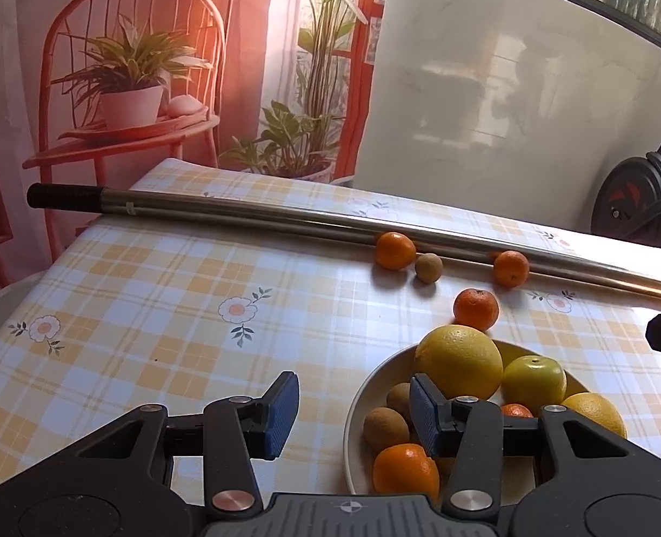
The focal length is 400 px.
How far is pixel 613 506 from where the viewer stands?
1.76 inches

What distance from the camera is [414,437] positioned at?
0.712ft

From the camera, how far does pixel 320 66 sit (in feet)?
3.21

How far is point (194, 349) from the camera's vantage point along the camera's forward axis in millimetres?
278

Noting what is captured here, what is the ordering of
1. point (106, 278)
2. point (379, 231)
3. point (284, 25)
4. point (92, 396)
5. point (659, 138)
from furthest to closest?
1. point (659, 138)
2. point (284, 25)
3. point (379, 231)
4. point (106, 278)
5. point (92, 396)

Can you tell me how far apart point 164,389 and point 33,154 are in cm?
68.7

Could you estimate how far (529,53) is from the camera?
3.820ft

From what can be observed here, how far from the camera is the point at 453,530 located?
4.8 cm

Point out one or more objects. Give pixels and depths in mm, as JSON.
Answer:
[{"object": "tangerine", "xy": [406, 469], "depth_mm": 183}, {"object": "checked counter", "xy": [171, 309], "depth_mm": 307}, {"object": "bowl", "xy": [360, 407], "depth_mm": 227}]

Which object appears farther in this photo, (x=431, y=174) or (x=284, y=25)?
(x=431, y=174)

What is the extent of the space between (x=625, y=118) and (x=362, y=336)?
1.59 metres

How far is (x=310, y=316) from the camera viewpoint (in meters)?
0.32

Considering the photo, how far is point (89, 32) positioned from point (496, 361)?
32.77 inches

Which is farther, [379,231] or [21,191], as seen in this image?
[21,191]

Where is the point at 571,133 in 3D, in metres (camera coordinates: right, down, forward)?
(0.924, -0.536, 1.305)

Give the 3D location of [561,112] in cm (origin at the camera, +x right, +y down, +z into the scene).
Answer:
(86.1, -60.4, 126.7)

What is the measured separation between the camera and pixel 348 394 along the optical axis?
0.26 meters

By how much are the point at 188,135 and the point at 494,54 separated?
3.443ft
